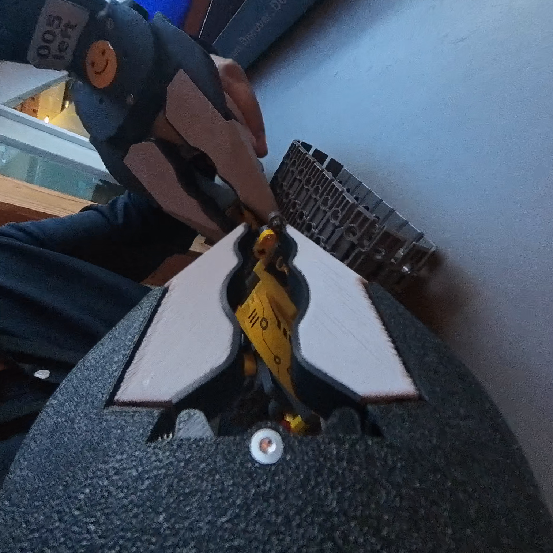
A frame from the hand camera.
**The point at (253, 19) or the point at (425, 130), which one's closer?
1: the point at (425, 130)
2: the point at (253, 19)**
1

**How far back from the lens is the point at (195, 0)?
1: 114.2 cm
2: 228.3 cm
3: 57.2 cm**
3

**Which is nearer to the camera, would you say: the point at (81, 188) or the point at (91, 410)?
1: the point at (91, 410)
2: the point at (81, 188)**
1

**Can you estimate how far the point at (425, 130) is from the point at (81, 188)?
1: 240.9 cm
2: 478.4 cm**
2

